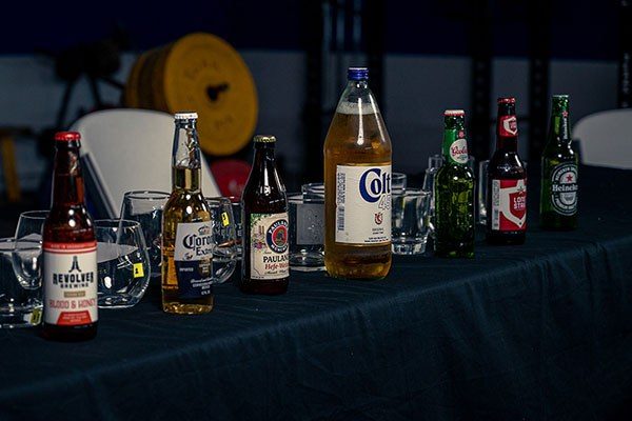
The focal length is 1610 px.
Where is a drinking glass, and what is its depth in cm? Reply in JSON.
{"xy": [121, 263], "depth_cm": 193.4}
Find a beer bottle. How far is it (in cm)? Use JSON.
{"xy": [358, 185], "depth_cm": 204.7}
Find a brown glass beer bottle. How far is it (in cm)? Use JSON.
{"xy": [70, 249], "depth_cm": 176.1}
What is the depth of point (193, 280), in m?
1.902
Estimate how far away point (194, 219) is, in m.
1.908
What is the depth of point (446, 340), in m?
2.115
